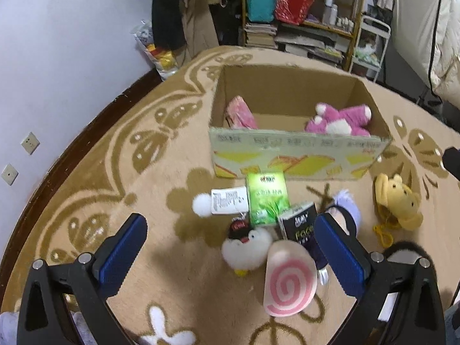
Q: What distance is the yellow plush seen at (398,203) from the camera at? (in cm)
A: Roughly 21.8 cm.
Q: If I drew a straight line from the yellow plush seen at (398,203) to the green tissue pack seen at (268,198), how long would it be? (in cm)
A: That's roughly 21.4 cm.
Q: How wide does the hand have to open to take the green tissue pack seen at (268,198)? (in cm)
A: I'd say 5.2 cm.
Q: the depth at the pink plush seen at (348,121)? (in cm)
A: It's roughly 25.9 cm from the lens.
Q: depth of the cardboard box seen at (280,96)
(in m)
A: Estimated at 0.330 m.
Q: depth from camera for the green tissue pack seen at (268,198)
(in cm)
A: It's about 24.3 cm away.
